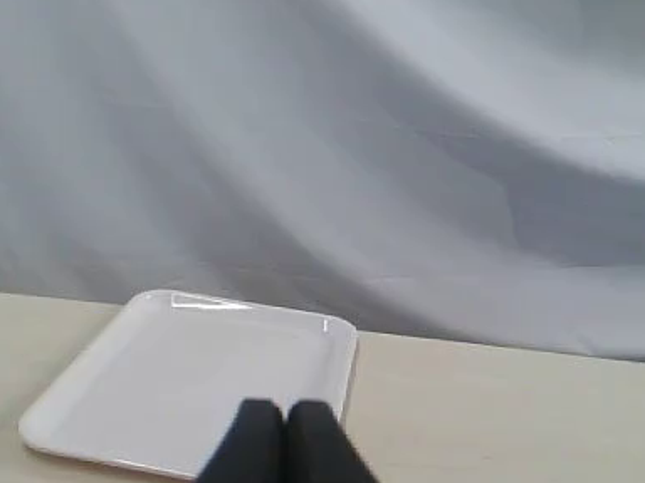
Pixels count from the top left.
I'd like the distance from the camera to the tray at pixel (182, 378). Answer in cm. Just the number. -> 60.6
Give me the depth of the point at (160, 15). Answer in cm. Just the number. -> 116.5
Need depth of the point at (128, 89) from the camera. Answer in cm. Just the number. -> 120.4
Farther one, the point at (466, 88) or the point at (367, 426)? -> point at (466, 88)
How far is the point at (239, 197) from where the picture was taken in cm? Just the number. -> 127.3
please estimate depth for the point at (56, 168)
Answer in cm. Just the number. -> 125.0
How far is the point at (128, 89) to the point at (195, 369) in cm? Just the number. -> 69.2
